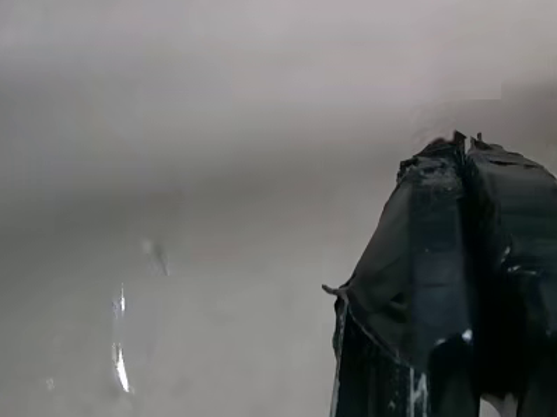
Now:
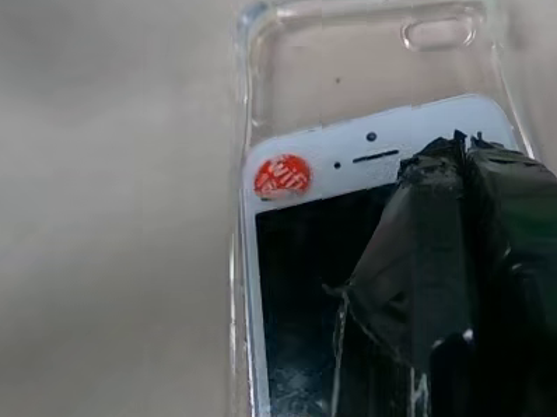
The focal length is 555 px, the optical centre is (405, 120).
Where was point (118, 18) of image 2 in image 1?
out of view
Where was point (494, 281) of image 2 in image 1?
on the gripper
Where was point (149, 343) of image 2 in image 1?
hidden
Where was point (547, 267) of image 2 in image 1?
on the gripper
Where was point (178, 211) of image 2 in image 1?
[544, 66]
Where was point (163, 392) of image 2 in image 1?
hidden
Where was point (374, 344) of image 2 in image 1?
on the gripper
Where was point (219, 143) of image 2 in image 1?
out of view
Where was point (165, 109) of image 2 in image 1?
out of view
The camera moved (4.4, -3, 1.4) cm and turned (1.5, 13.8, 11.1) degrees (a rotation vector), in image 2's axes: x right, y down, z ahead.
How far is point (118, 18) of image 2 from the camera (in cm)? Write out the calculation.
In image 1: out of view, so can't triangulate
Estimated depth ≈ 12.6 cm
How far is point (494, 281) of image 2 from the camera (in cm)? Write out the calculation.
In image 1: it moves with the camera, so can't triangulate
Estimated depth ≈ 6.2 cm
